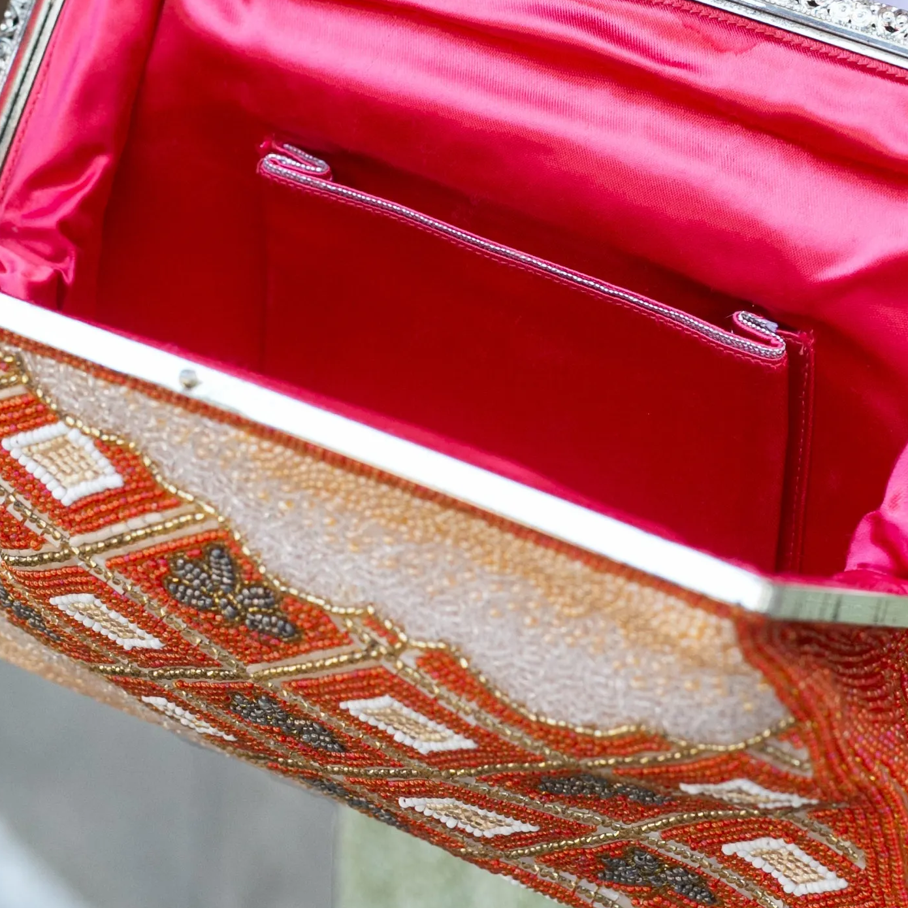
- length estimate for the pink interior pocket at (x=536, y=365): 12.5cm.
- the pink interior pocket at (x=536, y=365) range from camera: 56.1cm.
